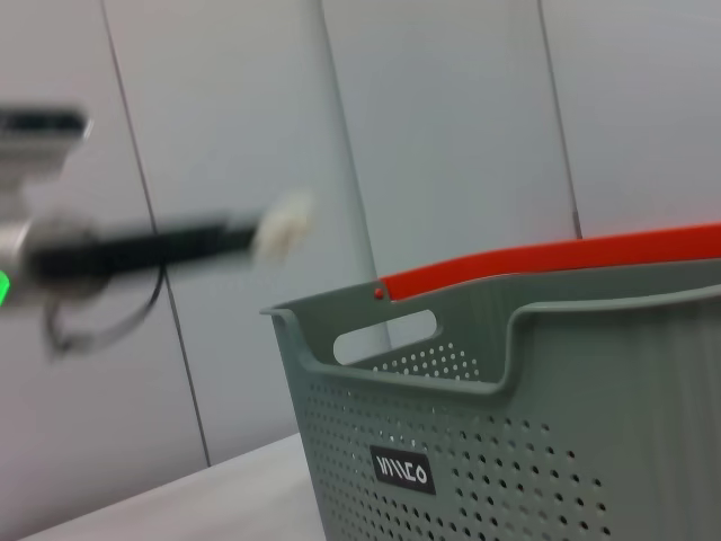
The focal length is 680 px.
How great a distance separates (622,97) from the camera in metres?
0.526

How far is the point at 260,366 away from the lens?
0.887 m

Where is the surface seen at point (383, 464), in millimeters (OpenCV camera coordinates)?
(10, 111, 400)

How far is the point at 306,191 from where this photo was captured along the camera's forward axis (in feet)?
2.997

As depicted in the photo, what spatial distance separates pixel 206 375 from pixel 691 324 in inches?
27.48

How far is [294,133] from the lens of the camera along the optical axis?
0.905 metres

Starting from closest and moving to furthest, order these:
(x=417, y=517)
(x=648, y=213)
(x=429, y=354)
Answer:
1. (x=417, y=517)
2. (x=648, y=213)
3. (x=429, y=354)

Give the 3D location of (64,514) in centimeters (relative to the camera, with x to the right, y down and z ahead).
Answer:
(-33.9, 26.9, 77.2)

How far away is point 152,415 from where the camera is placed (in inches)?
32.46

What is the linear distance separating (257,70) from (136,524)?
0.555 metres

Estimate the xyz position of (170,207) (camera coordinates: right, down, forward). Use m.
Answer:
(-0.239, -0.082, 0.835)

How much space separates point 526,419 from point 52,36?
71.7cm

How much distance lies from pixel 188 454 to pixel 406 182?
426 mm

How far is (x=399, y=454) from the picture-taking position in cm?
38.3

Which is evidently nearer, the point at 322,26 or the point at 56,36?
the point at 56,36

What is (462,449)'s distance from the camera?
0.336 meters

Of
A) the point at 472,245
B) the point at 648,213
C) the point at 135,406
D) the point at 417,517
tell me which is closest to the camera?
the point at 417,517

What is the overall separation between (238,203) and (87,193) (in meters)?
0.177

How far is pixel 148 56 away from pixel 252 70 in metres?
0.129

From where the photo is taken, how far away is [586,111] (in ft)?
1.832

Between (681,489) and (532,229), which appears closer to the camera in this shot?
(681,489)

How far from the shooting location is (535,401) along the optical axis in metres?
0.293

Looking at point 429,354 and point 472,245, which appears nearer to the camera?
point 429,354
